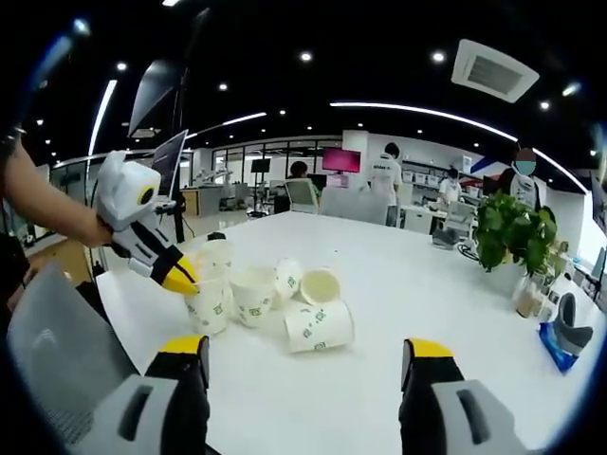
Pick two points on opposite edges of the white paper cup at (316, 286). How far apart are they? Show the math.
Real size ≈ 6.7 cm
Edges: (300, 290), (337, 283)
Size in the image = √((337 − 300)² + (290 − 283)²) = 38 px
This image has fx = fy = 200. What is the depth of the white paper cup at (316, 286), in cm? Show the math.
Distance from the camera = focal length × real size ÷ size in the image = 200 × 6.7 ÷ 38 = 35.3 cm
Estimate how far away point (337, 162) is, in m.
2.846
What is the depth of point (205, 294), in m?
0.236
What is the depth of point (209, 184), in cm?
454.7
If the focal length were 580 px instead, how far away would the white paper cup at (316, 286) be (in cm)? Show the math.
Distance from the camera = focal length × real size ÷ size in the image = 580 × 6.7 ÷ 38 = 102.3 cm
